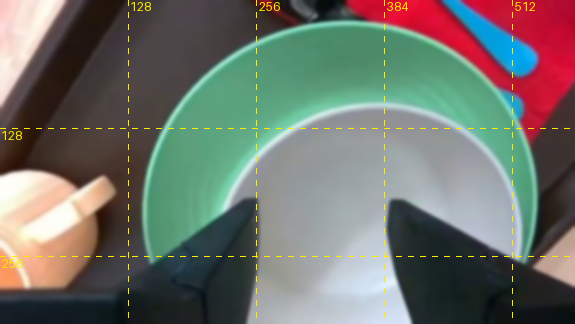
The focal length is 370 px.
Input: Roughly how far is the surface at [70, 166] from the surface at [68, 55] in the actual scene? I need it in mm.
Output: I get 78 mm.
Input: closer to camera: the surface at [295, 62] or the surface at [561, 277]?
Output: The closer one is the surface at [295, 62].
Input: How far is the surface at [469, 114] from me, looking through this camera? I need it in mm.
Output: 237 mm.
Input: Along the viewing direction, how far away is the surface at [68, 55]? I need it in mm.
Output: Around 236 mm.
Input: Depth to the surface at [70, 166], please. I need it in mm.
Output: Estimated at 266 mm.
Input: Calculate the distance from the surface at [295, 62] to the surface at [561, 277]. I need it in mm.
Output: Best guess: 274 mm.
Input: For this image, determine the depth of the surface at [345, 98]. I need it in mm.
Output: Depth: 247 mm.
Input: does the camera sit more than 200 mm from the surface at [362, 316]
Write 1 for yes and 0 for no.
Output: 1
